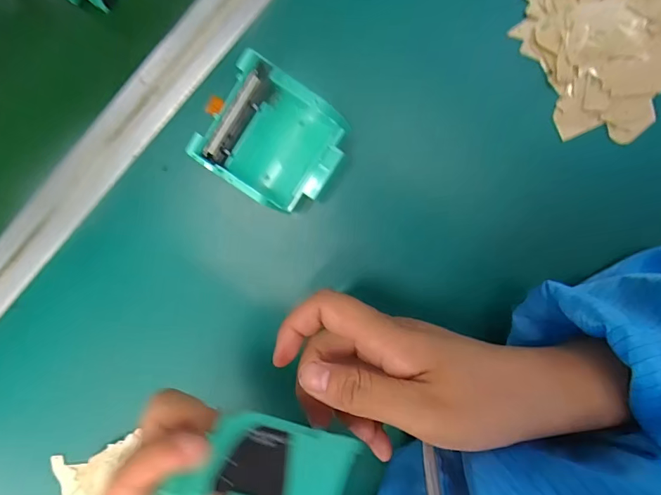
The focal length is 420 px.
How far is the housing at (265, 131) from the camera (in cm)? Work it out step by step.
Edges: (222, 106), (331, 177)
Real size ≈ 8.3 cm
Apparent size = √((331 - 222)² + (177 - 106)²) = 130 px
Distance = focal length × real size / apparent size = 420 × 8.3 / 130 = 26.8 cm
